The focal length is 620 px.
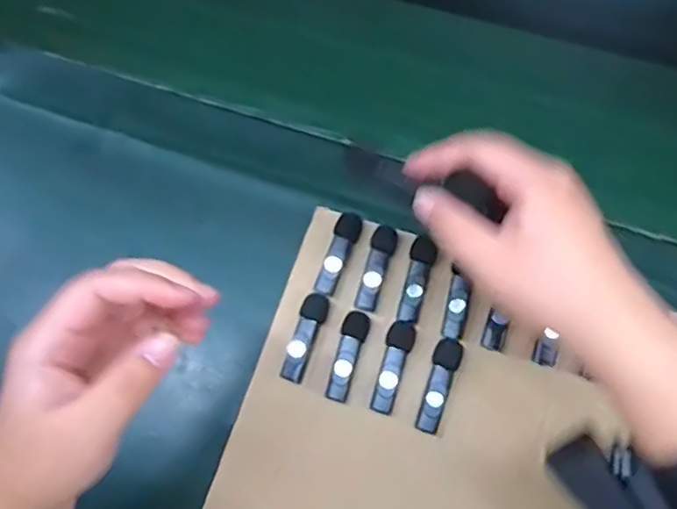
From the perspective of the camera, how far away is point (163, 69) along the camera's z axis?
0.62m

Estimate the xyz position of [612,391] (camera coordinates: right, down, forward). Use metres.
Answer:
(0.120, 0.060, 0.270)

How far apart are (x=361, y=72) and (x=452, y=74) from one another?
0.302 ft

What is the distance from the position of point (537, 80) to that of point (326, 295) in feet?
0.97

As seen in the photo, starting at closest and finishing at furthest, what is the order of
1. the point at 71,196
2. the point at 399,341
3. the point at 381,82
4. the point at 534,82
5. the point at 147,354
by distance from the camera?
the point at 147,354 → the point at 399,341 → the point at 71,196 → the point at 534,82 → the point at 381,82

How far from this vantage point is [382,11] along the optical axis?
0.60 meters

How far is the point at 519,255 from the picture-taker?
0.926ft

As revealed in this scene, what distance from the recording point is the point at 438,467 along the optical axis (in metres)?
0.46

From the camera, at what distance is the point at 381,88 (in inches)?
24.89

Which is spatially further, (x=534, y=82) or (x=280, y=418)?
(x=534, y=82)

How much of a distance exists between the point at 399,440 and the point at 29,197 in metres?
0.36

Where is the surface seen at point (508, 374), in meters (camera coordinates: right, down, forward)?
(0.125, 0.088, 0.452)

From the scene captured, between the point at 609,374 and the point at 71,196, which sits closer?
the point at 609,374

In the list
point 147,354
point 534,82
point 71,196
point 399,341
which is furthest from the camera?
point 534,82

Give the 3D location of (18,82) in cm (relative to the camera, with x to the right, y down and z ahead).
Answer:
(-28.0, -15.0, 53.9)

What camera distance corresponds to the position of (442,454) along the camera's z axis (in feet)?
1.50

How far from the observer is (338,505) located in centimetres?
44.9

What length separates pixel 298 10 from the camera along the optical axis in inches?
24.03

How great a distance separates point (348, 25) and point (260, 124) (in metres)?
0.17

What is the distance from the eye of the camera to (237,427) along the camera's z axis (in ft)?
1.44

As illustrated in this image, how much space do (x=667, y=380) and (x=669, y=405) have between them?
1.0 cm

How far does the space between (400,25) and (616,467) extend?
0.46 metres

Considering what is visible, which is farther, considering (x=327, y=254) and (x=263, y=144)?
(x=263, y=144)
